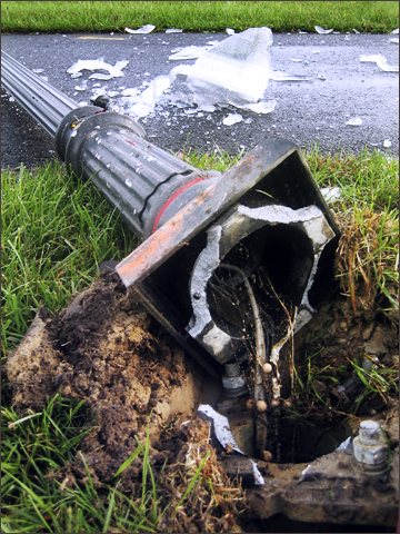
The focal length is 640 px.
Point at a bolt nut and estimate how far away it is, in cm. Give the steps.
Position in the image: (371, 447)
Endpoints: (367, 421), (376, 473)
Size in the image = √((376 − 367)² + (473 − 421)²) = 53 px
Real size ≈ 7.5 cm
Distance = focal length × real size / size in the image = 640 × 7.5 / 53 = 90.6 cm
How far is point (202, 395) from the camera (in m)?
1.120
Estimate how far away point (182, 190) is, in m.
1.124
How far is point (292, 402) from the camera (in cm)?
108.6
